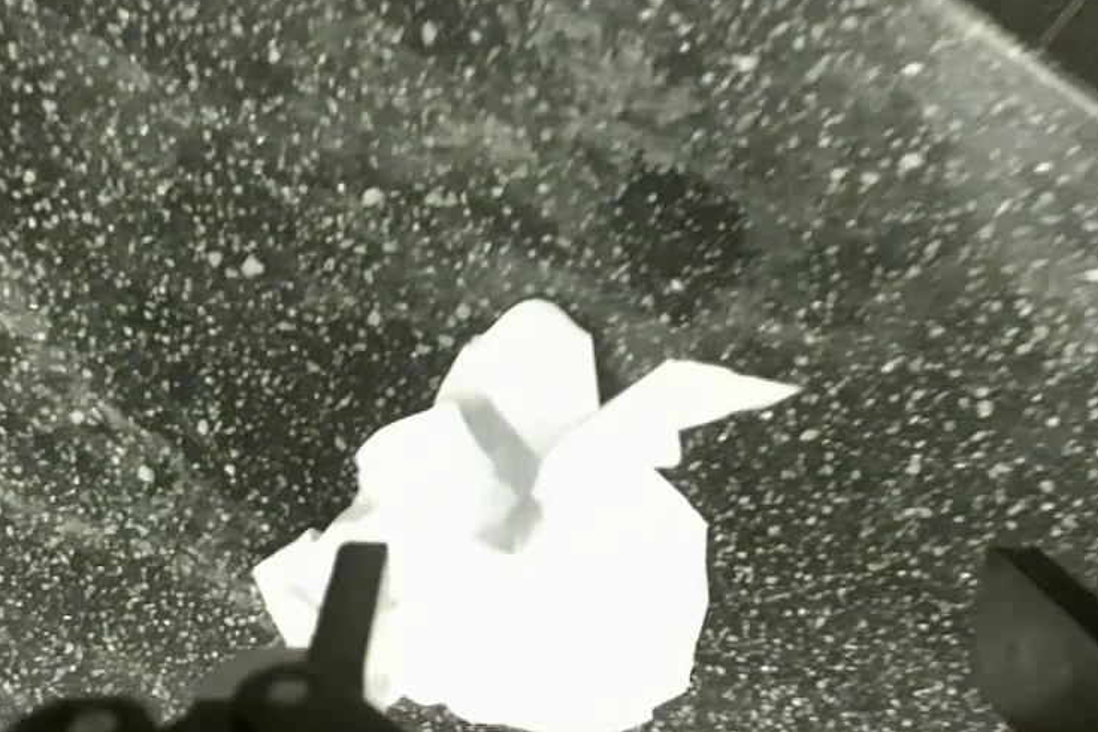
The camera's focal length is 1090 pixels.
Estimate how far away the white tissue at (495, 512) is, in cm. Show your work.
True size ≈ 10.1 cm
Endpoints: (357, 461), (708, 591)
Size in pixels = sqrt((708 - 357)^2 + (591 - 461)^2) = 374 px
Distance = focal length * true size / size in pixels = 1090 * 10.1 / 374 = 29.4 cm
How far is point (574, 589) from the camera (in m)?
0.304
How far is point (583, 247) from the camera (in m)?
0.256
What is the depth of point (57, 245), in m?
0.281
